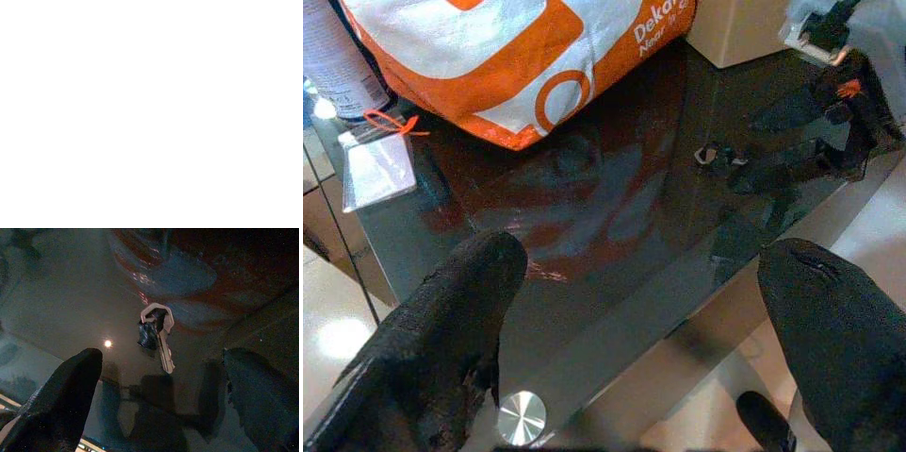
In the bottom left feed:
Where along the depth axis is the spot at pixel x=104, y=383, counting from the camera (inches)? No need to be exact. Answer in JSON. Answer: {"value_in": 5}
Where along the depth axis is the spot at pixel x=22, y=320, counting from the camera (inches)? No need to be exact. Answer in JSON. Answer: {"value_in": 6}
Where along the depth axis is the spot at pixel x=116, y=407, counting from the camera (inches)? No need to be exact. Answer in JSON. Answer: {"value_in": 5}
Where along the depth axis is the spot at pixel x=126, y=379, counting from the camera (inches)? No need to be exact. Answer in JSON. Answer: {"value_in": 5}
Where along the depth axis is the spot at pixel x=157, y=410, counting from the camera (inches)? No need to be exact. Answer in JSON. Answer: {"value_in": 5}
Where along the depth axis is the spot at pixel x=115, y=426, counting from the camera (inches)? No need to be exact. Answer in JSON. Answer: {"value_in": 5}
